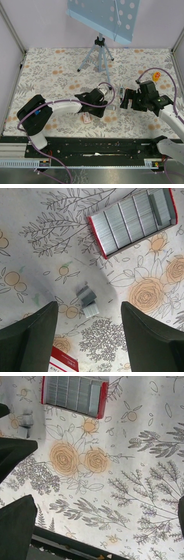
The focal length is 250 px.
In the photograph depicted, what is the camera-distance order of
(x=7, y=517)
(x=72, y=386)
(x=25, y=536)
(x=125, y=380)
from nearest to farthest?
1. (x=7, y=517)
2. (x=25, y=536)
3. (x=125, y=380)
4. (x=72, y=386)

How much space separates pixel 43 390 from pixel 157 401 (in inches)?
4.60

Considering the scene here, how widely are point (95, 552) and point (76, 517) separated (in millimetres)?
53

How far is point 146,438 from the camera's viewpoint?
23.8cm

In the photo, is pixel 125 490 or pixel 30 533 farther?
pixel 125 490

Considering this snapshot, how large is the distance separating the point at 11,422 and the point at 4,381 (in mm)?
48

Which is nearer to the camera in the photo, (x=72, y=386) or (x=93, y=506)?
(x=72, y=386)

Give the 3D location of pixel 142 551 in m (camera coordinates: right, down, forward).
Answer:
(0.058, 0.096, 0.283)

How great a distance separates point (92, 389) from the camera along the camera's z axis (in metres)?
0.240

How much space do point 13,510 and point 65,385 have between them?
0.561 feet

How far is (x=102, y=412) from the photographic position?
0.245 m

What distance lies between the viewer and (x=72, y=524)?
32.1 cm

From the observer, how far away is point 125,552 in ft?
0.968

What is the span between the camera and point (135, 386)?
0.228 meters

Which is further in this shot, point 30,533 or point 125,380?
point 125,380

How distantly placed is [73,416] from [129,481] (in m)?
0.091

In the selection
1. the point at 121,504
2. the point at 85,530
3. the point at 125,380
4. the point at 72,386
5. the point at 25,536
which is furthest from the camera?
the point at 85,530

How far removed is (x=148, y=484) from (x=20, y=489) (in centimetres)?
18.0

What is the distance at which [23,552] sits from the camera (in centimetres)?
12.9

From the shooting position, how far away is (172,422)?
22.2 cm

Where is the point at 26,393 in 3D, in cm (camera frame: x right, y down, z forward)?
(-7.4, -8.5, 28.9)

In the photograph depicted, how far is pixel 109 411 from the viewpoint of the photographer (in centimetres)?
24.8

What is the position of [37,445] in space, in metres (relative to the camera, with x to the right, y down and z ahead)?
(-0.060, -0.025, 0.282)
